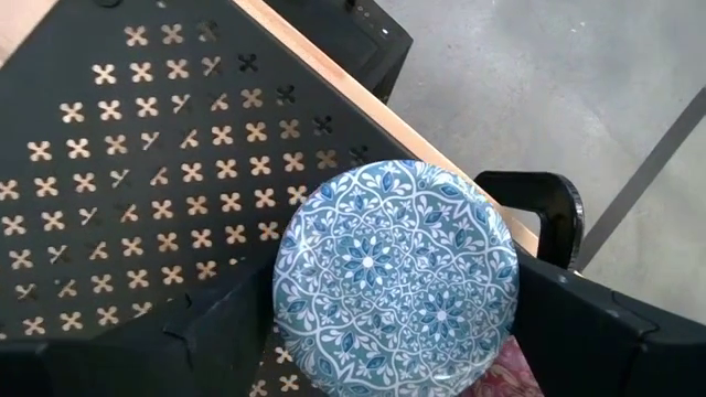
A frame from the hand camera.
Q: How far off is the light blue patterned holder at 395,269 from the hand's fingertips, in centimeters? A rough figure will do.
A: 2 cm
